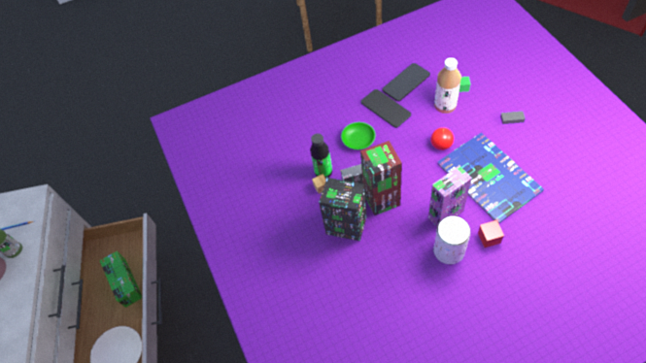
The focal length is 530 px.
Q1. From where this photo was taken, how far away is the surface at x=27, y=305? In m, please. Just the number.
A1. 1.60

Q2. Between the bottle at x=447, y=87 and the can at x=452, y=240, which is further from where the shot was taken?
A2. bottle

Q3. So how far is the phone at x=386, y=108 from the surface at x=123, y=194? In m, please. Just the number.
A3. 1.49

